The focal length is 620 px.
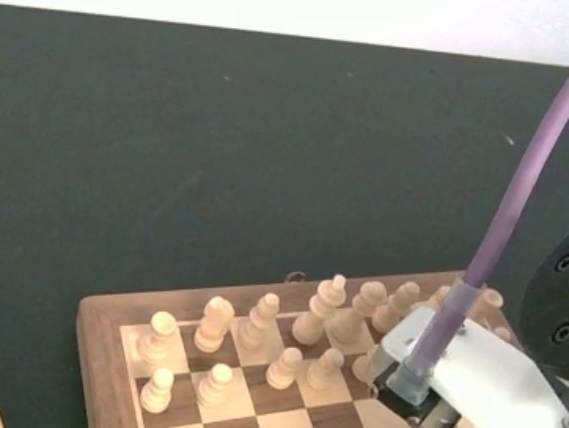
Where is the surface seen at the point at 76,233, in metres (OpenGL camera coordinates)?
(-0.138, -0.013, -0.397)

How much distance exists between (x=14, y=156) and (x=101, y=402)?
8.22 inches

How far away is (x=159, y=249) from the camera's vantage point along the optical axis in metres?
0.41

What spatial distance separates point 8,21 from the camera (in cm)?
53.0

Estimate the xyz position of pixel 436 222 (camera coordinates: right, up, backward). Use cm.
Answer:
(12.5, -0.8, -52.7)

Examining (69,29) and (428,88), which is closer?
(69,29)

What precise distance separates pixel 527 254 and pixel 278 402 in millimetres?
298

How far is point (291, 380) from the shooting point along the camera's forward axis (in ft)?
1.12

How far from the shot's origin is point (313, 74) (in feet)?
2.05

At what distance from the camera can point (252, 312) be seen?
1.116ft

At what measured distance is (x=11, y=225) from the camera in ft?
1.26

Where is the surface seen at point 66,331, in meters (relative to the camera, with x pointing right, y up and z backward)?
(-0.128, -0.069, -0.348)

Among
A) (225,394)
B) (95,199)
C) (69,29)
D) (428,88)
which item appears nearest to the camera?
(225,394)

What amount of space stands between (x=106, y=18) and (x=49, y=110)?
15.3cm

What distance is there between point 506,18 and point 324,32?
0.23 meters

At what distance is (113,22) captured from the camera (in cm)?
57.9

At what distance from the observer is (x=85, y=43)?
21.31 inches

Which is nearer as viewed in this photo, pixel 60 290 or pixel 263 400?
pixel 263 400

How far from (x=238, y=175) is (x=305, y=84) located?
0.16 m

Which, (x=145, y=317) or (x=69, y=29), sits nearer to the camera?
(x=145, y=317)

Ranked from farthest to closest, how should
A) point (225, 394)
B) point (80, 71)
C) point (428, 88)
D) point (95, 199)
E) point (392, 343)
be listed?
point (428, 88) → point (80, 71) → point (95, 199) → point (225, 394) → point (392, 343)

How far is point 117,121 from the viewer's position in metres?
0.48

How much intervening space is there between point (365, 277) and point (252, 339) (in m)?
0.11
